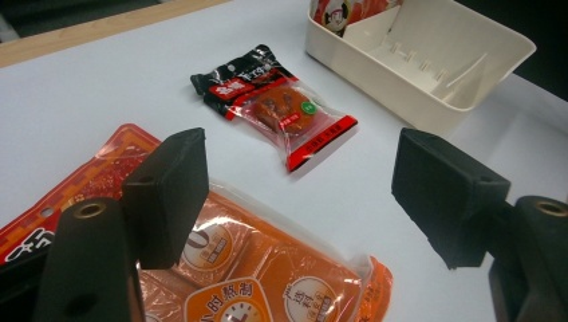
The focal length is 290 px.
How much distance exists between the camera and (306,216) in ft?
0.81

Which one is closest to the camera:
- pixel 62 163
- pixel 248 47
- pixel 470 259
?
pixel 470 259

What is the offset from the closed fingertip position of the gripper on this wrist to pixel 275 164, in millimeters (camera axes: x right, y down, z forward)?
(-13, 7, 168)

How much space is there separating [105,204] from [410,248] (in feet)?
0.79

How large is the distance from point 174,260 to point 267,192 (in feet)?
0.58

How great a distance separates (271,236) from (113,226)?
163 mm

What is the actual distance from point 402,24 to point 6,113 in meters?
0.47

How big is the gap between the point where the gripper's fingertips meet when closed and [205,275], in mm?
126

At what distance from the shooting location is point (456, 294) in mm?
228

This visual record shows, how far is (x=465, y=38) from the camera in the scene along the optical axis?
0.36 metres

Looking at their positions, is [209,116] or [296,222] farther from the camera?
[209,116]

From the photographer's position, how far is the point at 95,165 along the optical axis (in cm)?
23.6

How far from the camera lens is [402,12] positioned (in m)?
0.40

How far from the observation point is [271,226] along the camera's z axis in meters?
0.23

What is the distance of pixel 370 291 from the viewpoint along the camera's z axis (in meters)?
0.21

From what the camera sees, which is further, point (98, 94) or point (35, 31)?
point (35, 31)

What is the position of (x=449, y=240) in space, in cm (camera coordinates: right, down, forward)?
(4.6, 2.2, 8.1)

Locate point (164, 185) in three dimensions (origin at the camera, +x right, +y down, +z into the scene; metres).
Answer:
(-0.030, 0.006, 0.072)

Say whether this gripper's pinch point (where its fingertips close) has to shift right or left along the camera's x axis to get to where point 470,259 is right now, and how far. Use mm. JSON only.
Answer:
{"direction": "right", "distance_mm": 47}

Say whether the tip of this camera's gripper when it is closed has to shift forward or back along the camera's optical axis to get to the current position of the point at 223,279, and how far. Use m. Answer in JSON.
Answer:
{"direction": "forward", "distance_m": 0.081}

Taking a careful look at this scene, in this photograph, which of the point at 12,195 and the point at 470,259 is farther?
the point at 12,195

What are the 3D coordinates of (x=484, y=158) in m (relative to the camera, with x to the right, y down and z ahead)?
(0.229, -0.003, 0.330)

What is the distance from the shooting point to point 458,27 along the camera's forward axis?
14.25 inches

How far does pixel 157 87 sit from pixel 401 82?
0.857 feet

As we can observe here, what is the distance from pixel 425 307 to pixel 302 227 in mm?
110

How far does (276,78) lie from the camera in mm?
339

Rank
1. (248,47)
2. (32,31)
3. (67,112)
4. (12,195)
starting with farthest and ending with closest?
(32,31), (248,47), (67,112), (12,195)
